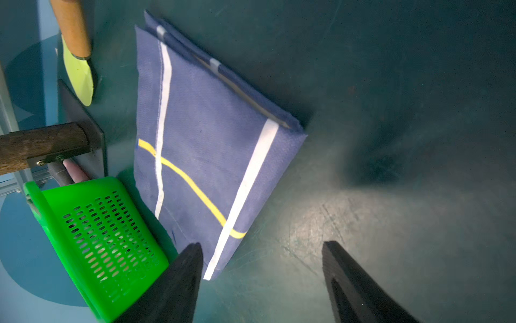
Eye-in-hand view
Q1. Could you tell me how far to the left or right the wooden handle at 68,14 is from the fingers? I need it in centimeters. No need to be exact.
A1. 19 to the left

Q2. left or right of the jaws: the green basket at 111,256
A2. left

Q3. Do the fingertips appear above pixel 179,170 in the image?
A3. no

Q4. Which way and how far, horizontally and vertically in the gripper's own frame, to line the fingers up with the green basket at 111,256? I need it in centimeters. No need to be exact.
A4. 20 to the left and 14 down

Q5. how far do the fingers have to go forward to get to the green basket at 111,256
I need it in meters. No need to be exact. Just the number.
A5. 0.10

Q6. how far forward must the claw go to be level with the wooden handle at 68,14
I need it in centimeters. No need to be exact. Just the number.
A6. 15

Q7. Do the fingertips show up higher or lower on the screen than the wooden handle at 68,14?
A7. lower

